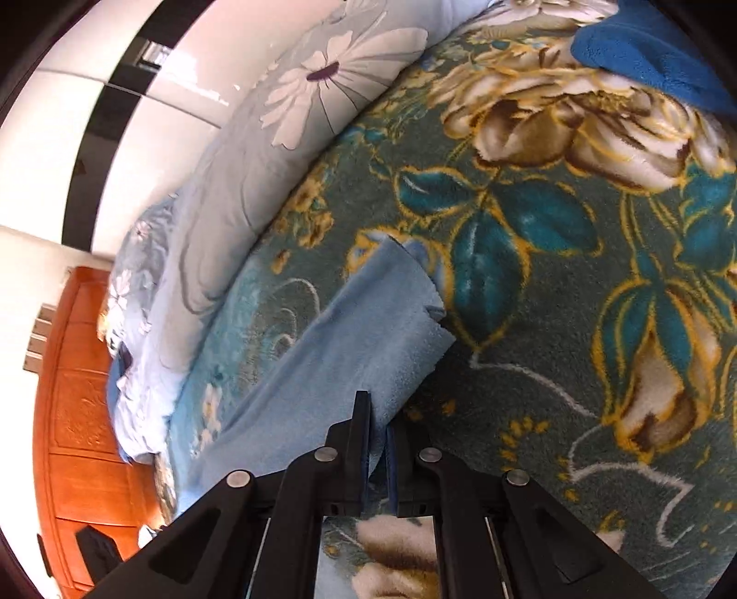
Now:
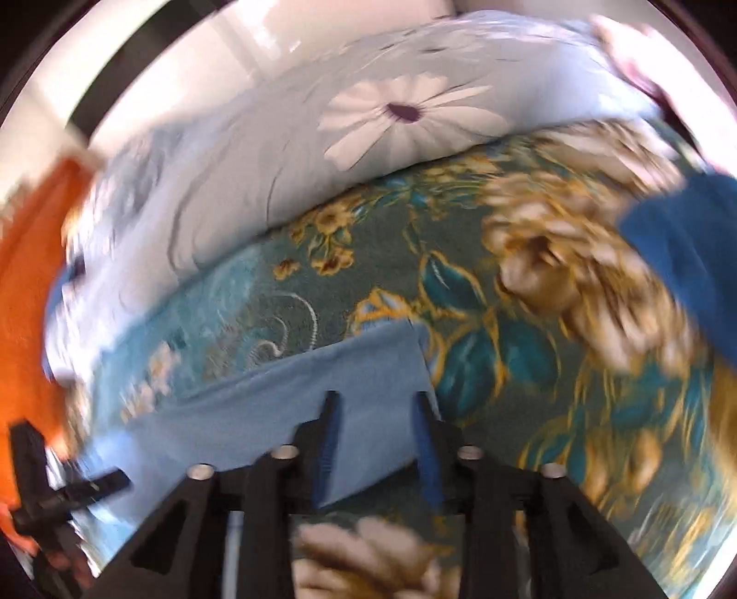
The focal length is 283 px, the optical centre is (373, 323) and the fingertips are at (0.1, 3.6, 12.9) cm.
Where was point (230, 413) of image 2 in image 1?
[263, 420]
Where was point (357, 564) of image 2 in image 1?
[426, 558]
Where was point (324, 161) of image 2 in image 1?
[274, 149]
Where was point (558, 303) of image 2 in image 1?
[552, 148]
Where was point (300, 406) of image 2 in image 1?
[319, 383]
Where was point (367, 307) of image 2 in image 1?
[357, 253]
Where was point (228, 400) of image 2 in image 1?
[259, 408]
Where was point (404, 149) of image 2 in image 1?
[339, 100]
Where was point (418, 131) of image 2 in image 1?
[343, 78]
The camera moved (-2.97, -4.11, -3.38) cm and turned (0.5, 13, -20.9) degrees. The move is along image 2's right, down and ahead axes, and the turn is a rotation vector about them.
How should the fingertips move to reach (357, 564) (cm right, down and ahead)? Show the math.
Match in image 1: (426, 558)
Lens distortion: large, but it has little effect on this depth
With the camera's turn undone = (426, 558) rotated by (-0.5, -13, 20.9) degrees = (273, 558)
Shift in x = 273 - 357 = -84 px
Pixels from centre = 273 - 373 = -100 px
Depth = (focal length * move right - pixels from centre * move ahead) / shift = (283 * (-2.97) - (-100) * (-3.38)) / (-84) = (-840.51 - 338) / (-84) = -1178.51 / (-84) = 14.0 cm
Right of the camera: about -1.1 cm
Down from the camera: about 16.4 cm
From the fingertips = (right, down, depth) - fingertips = (-1.1, 16.4, 14.0) - (0.1, 3.6, 12.9) = (-1.2, 12.8, 1.1) cm
Between the fingers? no
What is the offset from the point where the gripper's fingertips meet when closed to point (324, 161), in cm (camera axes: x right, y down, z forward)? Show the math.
Match in image 1: (274, 149)
Lens distortion: too large to triangulate
Depth by eye: about 24.2 cm
Right of the camera: about -4.8 cm
Down from the camera: about -15.9 cm
From the fingertips = (right, down, depth) - fingertips = (-4.8, -15.9, 24.2) - (0.1, 3.6, 12.9) = (-4.9, -19.5, 11.3) cm
Between the fingers? no
